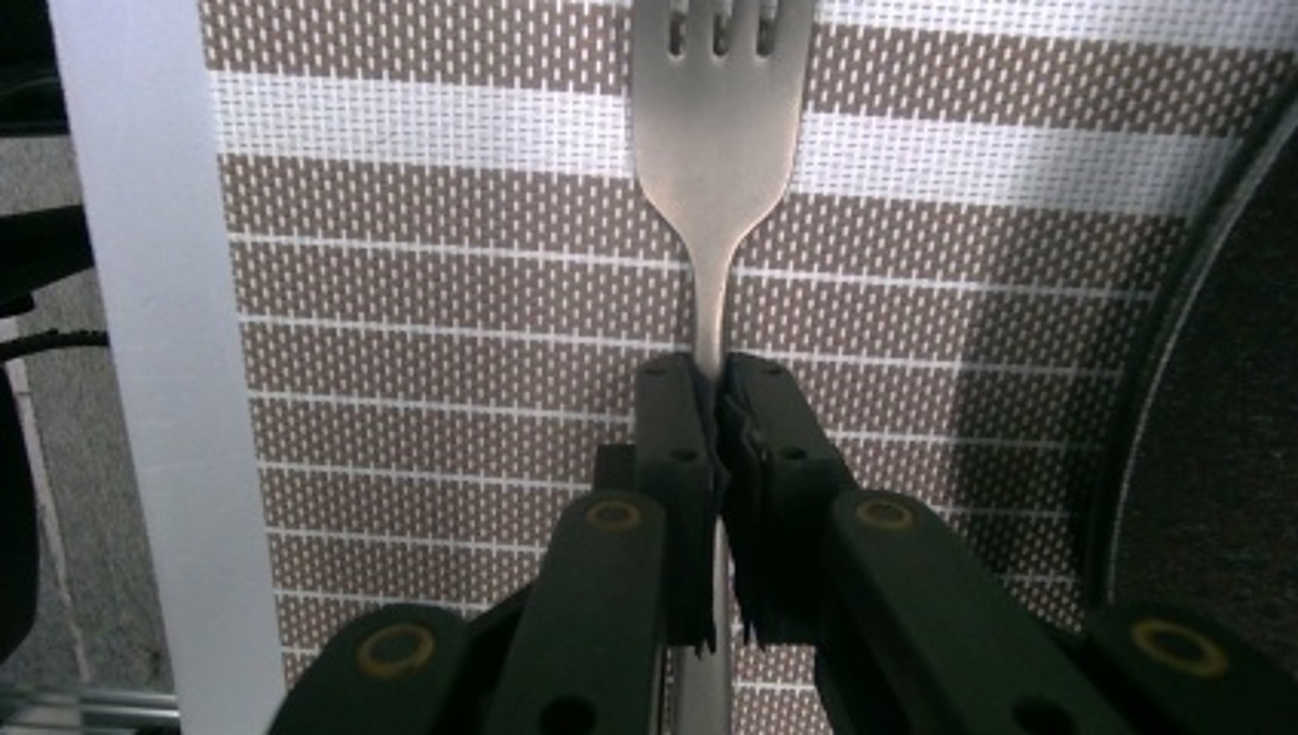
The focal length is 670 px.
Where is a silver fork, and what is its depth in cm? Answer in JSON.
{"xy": [717, 84], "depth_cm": 9.3}
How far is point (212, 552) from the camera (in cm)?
12.1
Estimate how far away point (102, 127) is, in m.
0.10
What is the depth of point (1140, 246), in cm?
10.0
